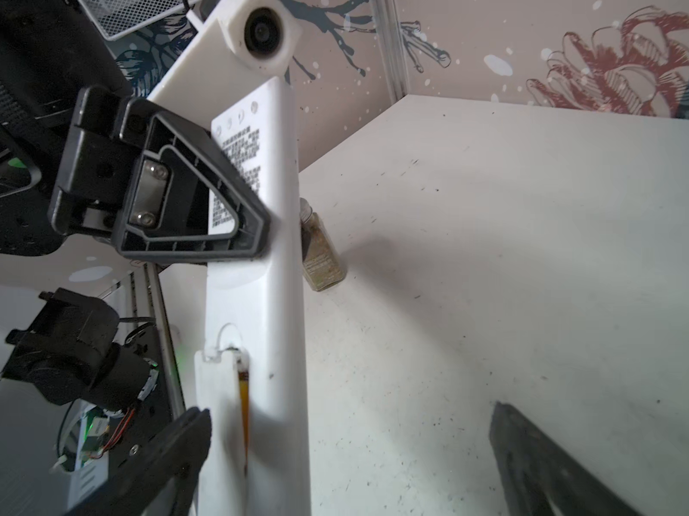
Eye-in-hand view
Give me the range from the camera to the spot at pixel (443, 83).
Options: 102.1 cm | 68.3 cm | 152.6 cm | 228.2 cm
68.3 cm
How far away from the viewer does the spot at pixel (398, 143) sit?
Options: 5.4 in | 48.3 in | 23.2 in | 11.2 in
23.2 in
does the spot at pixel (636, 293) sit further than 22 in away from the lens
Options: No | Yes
No
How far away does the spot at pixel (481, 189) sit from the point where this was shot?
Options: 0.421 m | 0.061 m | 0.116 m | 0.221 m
0.421 m
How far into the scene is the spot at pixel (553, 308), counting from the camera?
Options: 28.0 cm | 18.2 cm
28.0 cm
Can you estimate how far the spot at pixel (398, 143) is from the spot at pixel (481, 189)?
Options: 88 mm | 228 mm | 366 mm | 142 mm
228 mm
